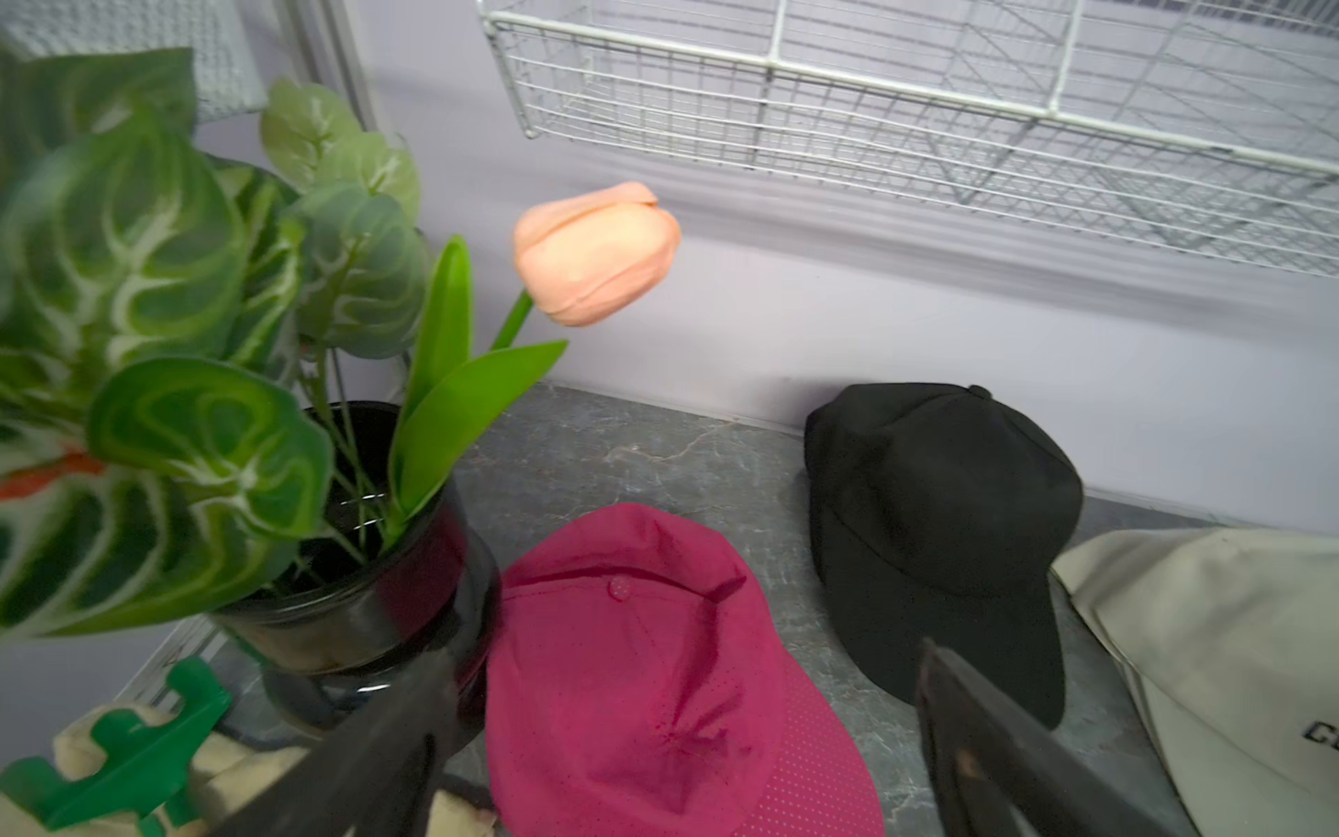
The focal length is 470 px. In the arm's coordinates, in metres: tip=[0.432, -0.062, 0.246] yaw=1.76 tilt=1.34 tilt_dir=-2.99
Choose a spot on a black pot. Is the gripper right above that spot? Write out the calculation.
Black pot: at (341, 632)
Going straight down, the gripper lands: below the picture
Gap right in the picture ≈ -0.109 m
Gap up in the picture ≈ 0.040 m
Picture right, in the arm's axes = (cos(yaw), sin(yaw)) = (cos(1.76), sin(1.76)) = (-0.188, 0.982)
Picture up, in the arm's axes = (-sin(yaw), cos(yaw)) = (-0.982, -0.188)
Move = gap right × picture right + gap up × picture up = -0.109 × (-0.188, 0.982) + 0.040 × (-0.982, -0.188) = (-0.019, -0.115) m
New position = tip + move = (0.432, -0.062) + (-0.019, -0.115) = (0.413, -0.177) m
Distance to move = √((-0.019)² + (-0.115)²) = 0.117 m
Lined up (within 0.02 m)? 0.117 ≥ 0.02, so no
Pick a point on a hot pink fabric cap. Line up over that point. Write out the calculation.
Hot pink fabric cap: at (662, 725)
Going straight down, the gripper lands: below the picture
Gap right in the picture ≈ 0.019 m
Gap up in the picture ≈ 0.056 m
Picture right, in the arm's axes = (cos(yaw), sin(yaw)) = (cos(1.76), sin(1.76)) = (-0.188, 0.982)
Picture up, in the arm's axes = (-sin(yaw), cos(yaw)) = (-0.982, -0.188)
Move = gap right × picture right + gap up × picture up = 0.019 × (-0.188, 0.982) + 0.056 × (-0.982, -0.188) = (-0.059, 0.008) m
New position = tip + move = (0.432, -0.062) + (-0.059, 0.008) = (0.373, -0.054) m
Distance to move = √((-0.059)² + 0.008²) = 0.060 m
Already lined up (within 0.02 m)? 0.060 ≥ 0.02, so no
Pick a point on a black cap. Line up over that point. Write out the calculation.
Black cap: at (946, 492)
Going straight down, the gripper lands: below the picture
Gap right in the picture ≈ 0.196 m
Gap up in the picture ≈ 0.163 m
Picture right, in the arm's axes = (cos(yaw), sin(yaw)) = (cos(1.76), sin(1.76)) = (-0.188, 0.982)
Picture up, in the arm's axes = (-sin(yaw), cos(yaw)) = (-0.982, -0.188)
Move = gap right × picture right + gap up × picture up = 0.196 × (-0.188, 0.982) + 0.163 × (-0.982, -0.188) = (-0.197, 0.162) m
New position = tip + move = (0.432, -0.062) + (-0.197, 0.162) = (0.235, 0.100) m
Distance to move = √((-0.197)² + 0.162²) = 0.255 m
Already lined up (within 0.02 m)? 0.255 ≥ 0.02, so no
